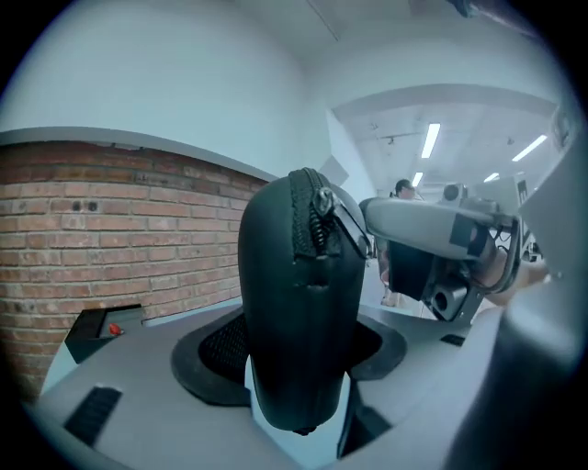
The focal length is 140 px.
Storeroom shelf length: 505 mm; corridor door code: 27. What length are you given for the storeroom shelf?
505 mm
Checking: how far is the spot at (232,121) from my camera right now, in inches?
20.1
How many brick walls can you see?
I can see one brick wall.
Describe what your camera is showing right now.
A dark zippered case is held up close in front of the camera above a grey surface, with a brick wall on the left and a white device and a person in a bright room on the right.
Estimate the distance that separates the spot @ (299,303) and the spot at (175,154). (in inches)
28.7
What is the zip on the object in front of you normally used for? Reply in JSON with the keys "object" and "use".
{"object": "zip", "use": "opening and closing something"}
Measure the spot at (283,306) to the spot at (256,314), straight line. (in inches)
0.8
